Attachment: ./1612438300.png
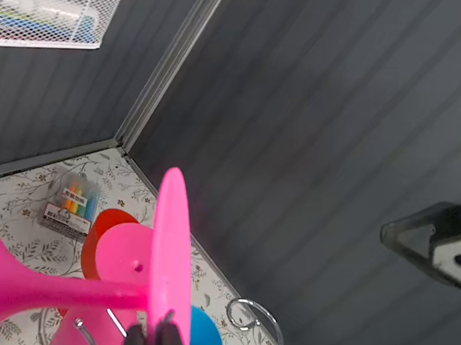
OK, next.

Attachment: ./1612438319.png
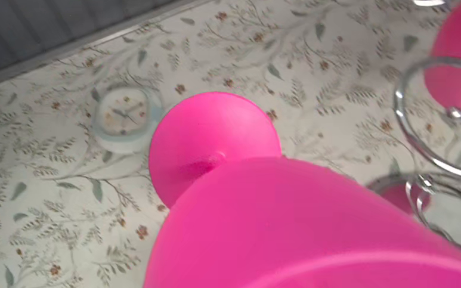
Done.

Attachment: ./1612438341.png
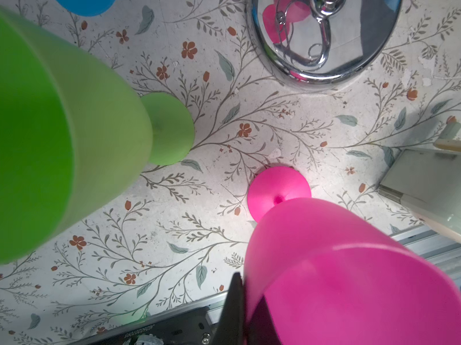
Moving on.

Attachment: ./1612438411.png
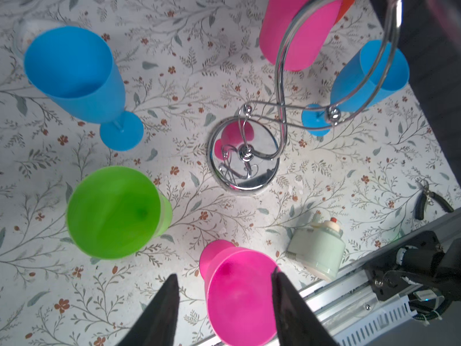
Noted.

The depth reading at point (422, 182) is 19in.
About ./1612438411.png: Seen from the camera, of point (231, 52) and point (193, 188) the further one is point (231, 52).
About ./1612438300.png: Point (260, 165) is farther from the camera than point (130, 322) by 20in.
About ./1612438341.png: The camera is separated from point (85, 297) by 11in.
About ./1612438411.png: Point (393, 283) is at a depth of 16in.
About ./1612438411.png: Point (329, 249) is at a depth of 12in.
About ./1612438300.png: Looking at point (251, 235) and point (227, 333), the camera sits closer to point (227, 333).
